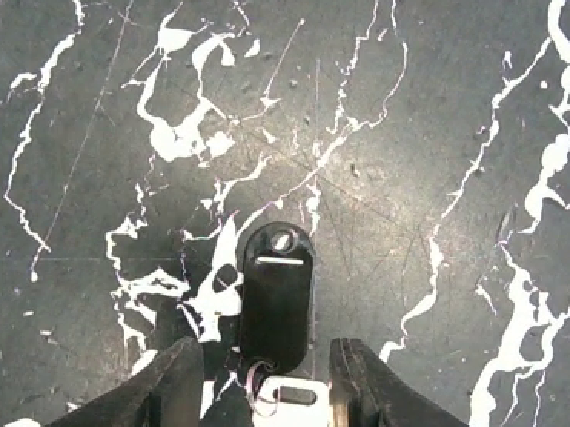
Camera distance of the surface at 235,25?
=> 19.0 centimeters
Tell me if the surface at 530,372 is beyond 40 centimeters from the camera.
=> no
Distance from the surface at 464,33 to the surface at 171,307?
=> 12.7 centimeters
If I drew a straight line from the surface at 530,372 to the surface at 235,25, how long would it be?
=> 14.8 centimeters
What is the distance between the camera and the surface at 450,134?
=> 19.6 centimeters
